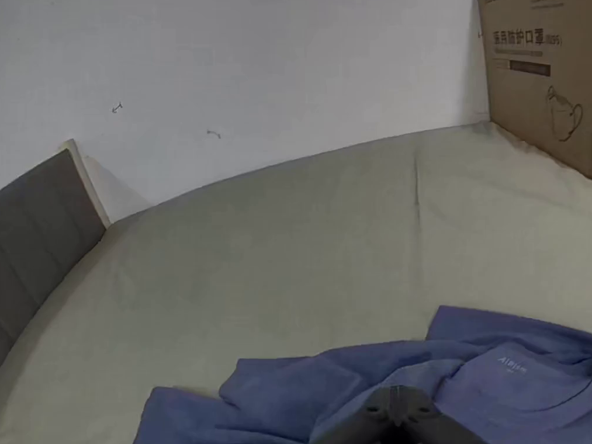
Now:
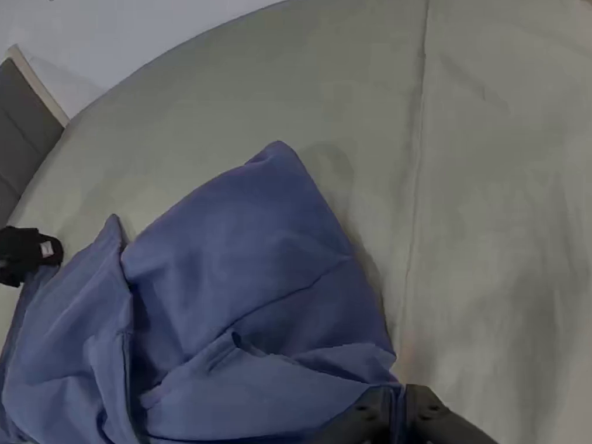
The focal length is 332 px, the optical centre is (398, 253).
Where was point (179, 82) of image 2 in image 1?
[238, 210]
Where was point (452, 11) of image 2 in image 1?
[432, 171]
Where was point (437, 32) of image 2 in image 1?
[424, 187]
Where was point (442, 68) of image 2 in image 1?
[429, 210]
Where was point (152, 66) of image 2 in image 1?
[198, 193]
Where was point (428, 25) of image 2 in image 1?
[418, 183]
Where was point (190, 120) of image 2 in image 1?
[264, 237]
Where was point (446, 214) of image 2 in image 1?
[439, 278]
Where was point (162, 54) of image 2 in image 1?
[205, 185]
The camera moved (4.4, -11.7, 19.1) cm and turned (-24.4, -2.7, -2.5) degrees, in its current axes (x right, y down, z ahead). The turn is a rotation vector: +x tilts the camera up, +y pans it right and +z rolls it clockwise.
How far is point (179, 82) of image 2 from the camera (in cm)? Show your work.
In image 1: (238, 210)
Lens distortion: too large to triangulate
Depth by eye ~ 44.9 cm
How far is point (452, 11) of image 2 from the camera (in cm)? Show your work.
In image 1: (432, 171)
Lens distortion: too large to triangulate
Depth by eye ~ 38.6 cm
